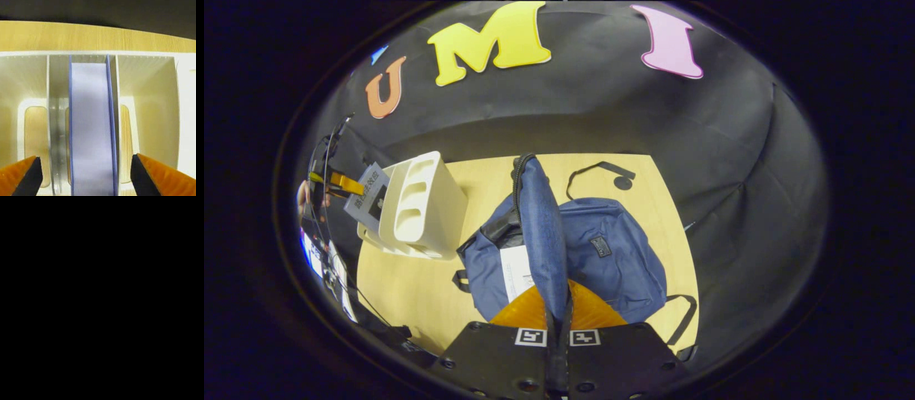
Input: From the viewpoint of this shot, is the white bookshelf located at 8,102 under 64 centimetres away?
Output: yes
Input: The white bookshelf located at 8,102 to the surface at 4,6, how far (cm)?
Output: ~26.9 centimetres
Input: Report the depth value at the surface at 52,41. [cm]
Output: Looks like 39.2 centimetres.
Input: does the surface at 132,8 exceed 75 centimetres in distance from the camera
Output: no
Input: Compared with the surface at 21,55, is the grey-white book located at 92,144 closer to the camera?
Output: yes
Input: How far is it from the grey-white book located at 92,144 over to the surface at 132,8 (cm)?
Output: Around 34.6 centimetres.
